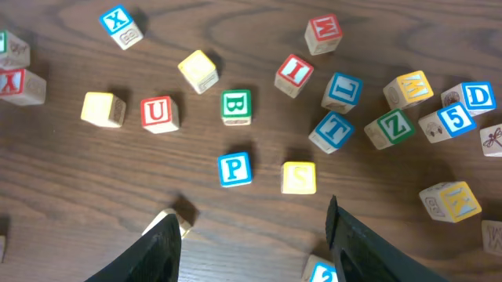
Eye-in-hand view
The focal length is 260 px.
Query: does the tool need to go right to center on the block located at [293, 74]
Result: Yes
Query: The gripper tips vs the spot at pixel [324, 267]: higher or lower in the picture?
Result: Higher
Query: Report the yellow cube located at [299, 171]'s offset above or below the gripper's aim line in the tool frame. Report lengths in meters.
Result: down: 0.059
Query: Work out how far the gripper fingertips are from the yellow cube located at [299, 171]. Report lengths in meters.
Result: 0.159
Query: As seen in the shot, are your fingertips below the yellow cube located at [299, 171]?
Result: Yes
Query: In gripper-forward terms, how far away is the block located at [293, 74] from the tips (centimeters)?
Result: 20.2
